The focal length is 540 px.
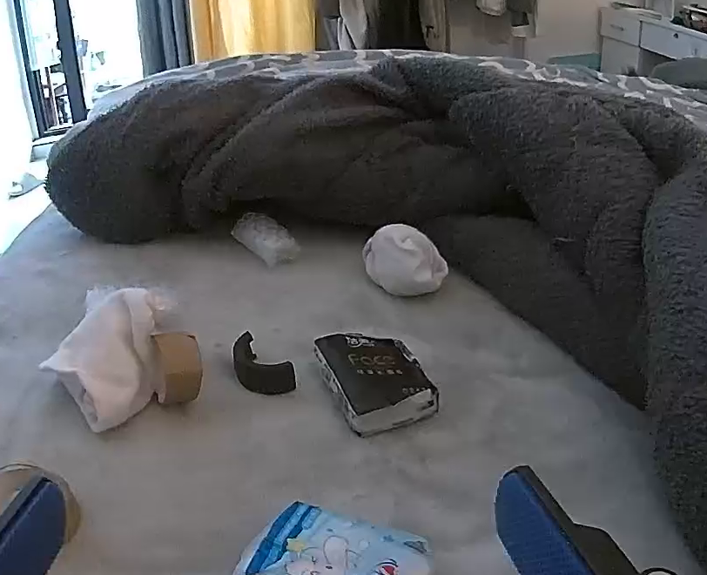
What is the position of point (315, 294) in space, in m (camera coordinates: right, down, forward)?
(-0.030, 0.005, 0.426)

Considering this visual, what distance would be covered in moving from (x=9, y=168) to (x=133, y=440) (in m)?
2.275

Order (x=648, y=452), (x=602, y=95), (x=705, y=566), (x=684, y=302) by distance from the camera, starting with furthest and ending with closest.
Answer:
(x=602, y=95) > (x=648, y=452) > (x=684, y=302) > (x=705, y=566)

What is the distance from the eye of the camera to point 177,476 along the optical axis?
9.97 inches

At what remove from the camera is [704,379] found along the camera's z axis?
0.219 meters

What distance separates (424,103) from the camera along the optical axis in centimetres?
48.8

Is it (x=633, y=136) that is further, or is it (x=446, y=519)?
(x=633, y=136)

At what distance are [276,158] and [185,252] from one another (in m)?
0.122

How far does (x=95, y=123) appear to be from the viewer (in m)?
0.433

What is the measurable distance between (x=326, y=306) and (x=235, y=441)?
0.155 m

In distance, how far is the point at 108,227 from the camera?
0.465 meters

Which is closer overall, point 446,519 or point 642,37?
point 446,519

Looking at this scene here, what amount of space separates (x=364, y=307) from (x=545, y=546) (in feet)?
1.081

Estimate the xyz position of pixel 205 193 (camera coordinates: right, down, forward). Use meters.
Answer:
(-0.126, -0.082, 0.445)

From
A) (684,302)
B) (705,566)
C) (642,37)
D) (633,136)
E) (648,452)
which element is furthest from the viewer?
(642,37)

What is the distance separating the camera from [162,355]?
27.8 cm

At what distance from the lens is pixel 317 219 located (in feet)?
1.602

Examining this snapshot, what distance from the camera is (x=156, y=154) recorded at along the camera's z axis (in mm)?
438

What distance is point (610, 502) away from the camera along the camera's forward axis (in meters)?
0.252

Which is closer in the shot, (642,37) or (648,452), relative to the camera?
(648,452)

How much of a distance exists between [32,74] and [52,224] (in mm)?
2130

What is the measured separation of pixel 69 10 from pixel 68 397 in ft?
7.842

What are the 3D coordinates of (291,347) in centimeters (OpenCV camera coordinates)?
(-4.2, 4.1, 36.2)
